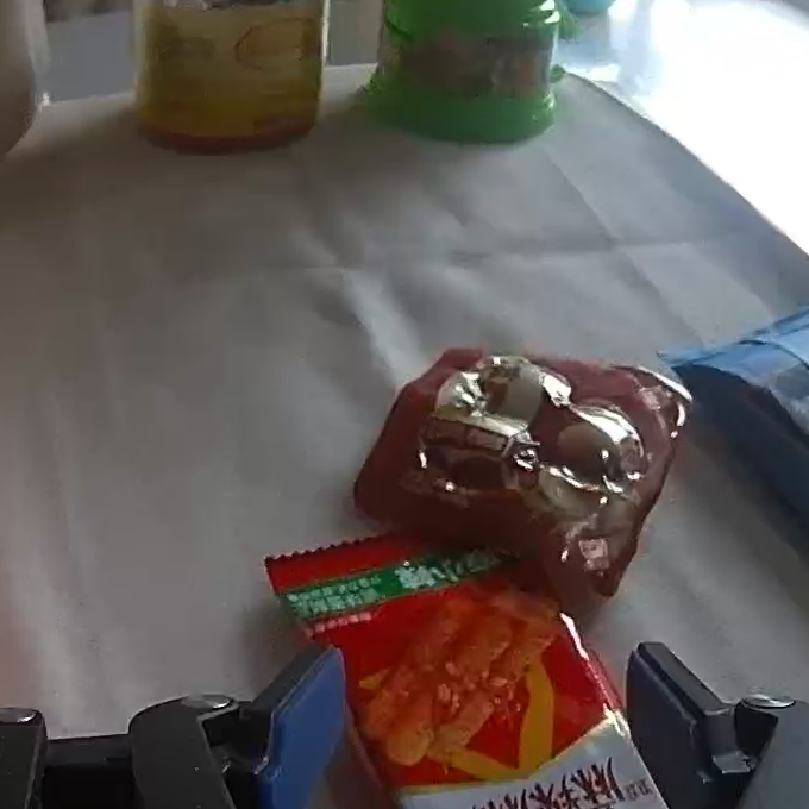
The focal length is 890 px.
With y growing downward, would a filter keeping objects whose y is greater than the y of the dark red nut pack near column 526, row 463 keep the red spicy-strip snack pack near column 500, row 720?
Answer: yes
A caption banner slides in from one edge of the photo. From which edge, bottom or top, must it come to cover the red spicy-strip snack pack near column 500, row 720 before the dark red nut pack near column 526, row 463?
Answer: bottom
